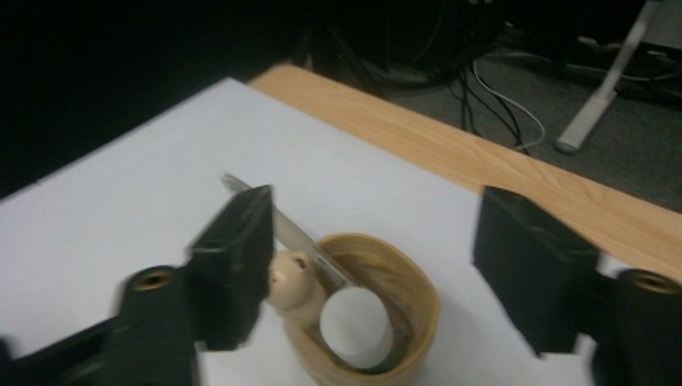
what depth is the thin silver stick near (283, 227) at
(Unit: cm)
approximately 16.1 centimeters
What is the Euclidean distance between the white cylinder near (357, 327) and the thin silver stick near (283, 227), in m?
approximately 0.054 meters
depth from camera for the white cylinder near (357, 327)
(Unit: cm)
approximately 14.0 centimeters
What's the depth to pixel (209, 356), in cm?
approximately 22.7 centimeters
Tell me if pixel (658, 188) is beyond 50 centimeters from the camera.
yes
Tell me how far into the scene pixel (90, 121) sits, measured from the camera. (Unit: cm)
approximately 62.2 centimeters
